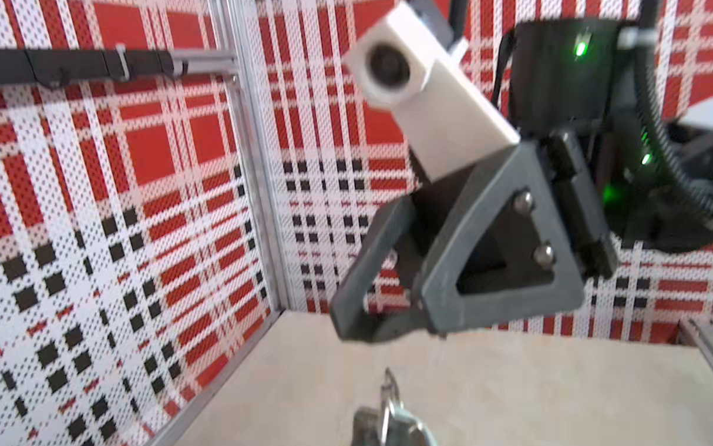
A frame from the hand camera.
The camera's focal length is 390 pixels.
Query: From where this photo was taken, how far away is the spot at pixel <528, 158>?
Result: 15.4 centimeters
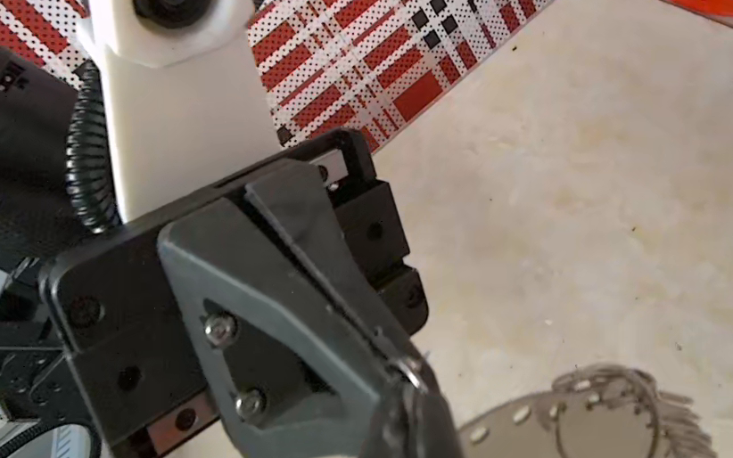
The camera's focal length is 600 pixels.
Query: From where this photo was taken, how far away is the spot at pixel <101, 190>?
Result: 17.4 centimeters
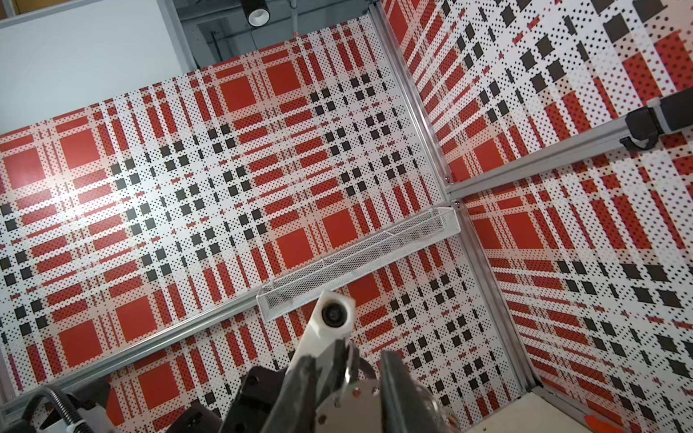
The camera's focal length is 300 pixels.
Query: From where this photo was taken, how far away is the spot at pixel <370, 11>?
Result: 77.5 centimeters
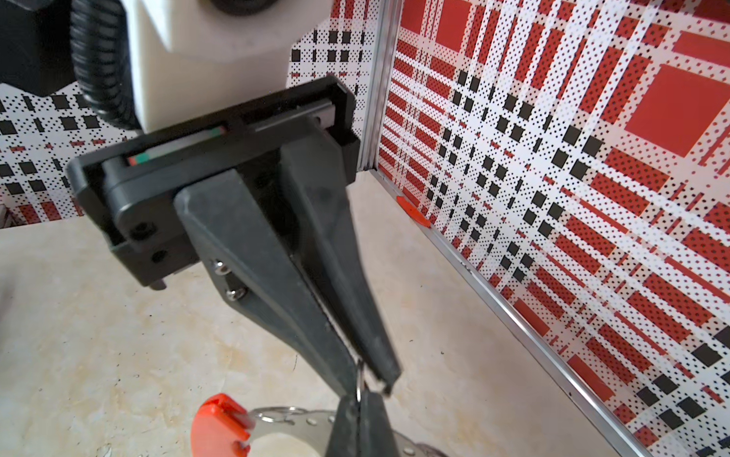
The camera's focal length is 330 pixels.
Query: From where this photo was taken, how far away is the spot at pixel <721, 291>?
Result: 36.4 centimeters
